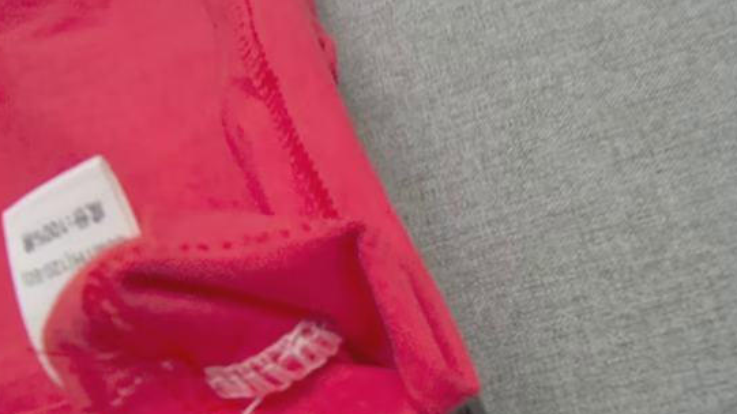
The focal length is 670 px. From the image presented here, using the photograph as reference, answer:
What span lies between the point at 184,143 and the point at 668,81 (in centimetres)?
10.3

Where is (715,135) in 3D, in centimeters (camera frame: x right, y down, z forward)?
(6.6, -1.4, 12.8)

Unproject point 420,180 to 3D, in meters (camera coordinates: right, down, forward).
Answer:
(0.011, -0.005, 0.144)

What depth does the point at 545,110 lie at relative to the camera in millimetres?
144

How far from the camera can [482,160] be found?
0.142 metres

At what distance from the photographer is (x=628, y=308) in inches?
4.48

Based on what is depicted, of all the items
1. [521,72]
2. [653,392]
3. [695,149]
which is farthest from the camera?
[521,72]

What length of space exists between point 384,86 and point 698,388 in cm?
9.6

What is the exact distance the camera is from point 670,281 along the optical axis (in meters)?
0.114

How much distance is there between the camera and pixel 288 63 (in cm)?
14.2

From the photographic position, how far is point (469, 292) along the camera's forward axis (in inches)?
4.90

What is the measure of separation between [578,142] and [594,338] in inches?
1.69

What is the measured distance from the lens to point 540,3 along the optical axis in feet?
0.532

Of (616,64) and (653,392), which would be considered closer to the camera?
(653,392)

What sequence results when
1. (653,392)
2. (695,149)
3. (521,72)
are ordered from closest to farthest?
(653,392)
(695,149)
(521,72)

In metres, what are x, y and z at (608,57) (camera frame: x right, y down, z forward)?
(0.050, -0.031, 0.147)

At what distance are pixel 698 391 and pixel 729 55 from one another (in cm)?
7.2

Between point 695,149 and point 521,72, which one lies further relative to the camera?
point 521,72

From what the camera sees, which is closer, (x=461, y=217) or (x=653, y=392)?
(x=653, y=392)

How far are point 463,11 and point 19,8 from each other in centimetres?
11.9

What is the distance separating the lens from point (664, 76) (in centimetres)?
13.9

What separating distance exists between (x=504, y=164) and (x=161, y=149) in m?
0.076

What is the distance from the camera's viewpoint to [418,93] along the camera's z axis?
158 millimetres
